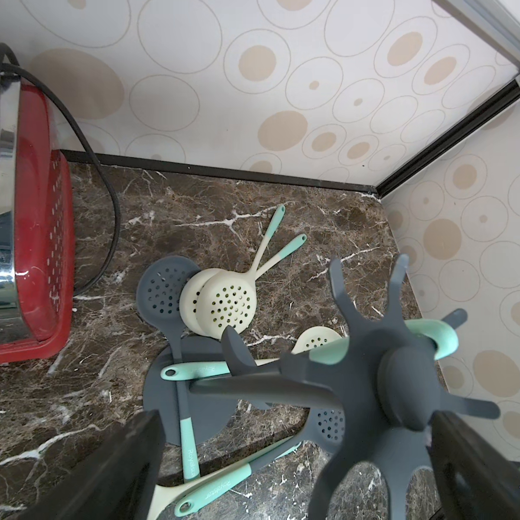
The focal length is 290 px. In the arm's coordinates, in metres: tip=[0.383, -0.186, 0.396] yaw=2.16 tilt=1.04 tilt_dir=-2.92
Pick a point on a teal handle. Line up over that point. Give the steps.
Teal handle: pixel (186, 430)
Going straight down, the gripper lands at: (144, 418)
Offset right in the picture: about 0.054 m
Offset up in the picture: about -0.013 m
Picture right, in the arm's axes = (cos(yaw), sin(yaw)) = (cos(2.16), sin(2.16)) = (-0.556, 0.831)
Picture up, in the arm's axes = (-sin(yaw), cos(yaw)) = (-0.831, -0.556)
Move = offset right * picture right + offset up * picture up = 0.054 * (-0.556, 0.831) + (-0.013) * (-0.831, -0.556) = (-0.019, 0.052) m
New position = tip + move = (0.383, -0.186) + (-0.019, 0.052) = (0.364, -0.134) m
Distance to move = sqrt((-0.019)^2 + 0.052^2) = 0.055 m
Lined up already (within 0.02 m)? 0.055 >= 0.02, so no
